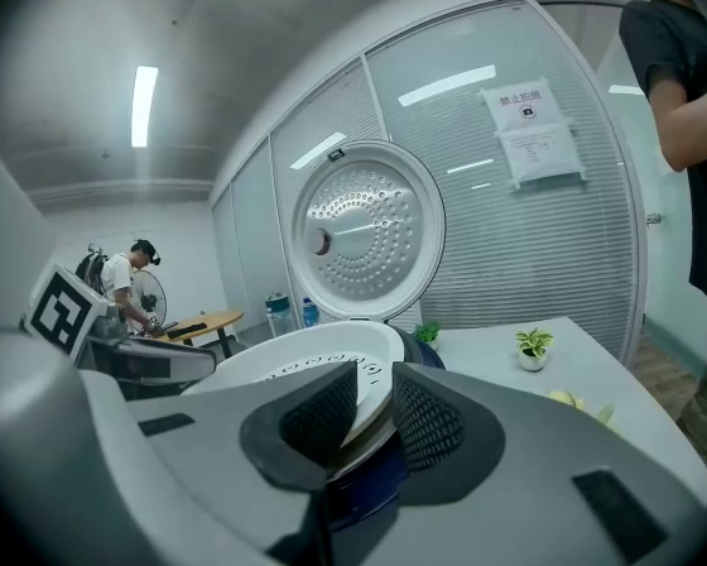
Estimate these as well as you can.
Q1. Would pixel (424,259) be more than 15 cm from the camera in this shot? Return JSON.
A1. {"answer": true}

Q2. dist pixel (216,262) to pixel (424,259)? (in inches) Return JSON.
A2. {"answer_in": 142.0}

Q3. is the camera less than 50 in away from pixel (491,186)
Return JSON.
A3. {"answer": true}

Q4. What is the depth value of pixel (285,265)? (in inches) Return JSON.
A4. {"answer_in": 63.8}

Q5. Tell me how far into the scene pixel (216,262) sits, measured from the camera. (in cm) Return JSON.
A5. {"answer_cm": 288.5}

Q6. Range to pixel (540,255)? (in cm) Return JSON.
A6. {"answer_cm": 57.0}

